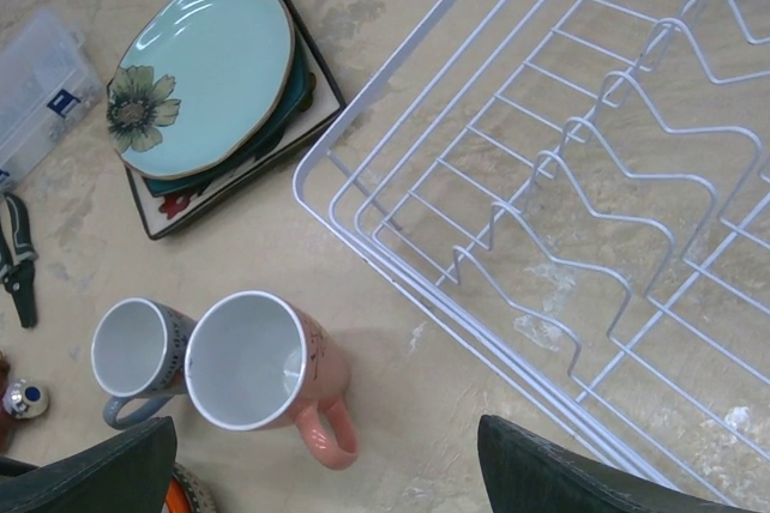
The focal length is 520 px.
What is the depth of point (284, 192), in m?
0.445
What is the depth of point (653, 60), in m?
0.347
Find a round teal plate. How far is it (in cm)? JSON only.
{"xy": [199, 78], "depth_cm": 47.5}
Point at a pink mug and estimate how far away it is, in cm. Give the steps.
Location: (266, 368)
Endpoints: (190, 340), (342, 396)
Apparent span = √((342 − 190)² + (396 − 340)²) = 162 px
True span ≈ 10.4 cm
Depth = focal length × true span / apparent span = 520 × 10.4 / 162 = 33.4 cm
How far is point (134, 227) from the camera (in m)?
0.508
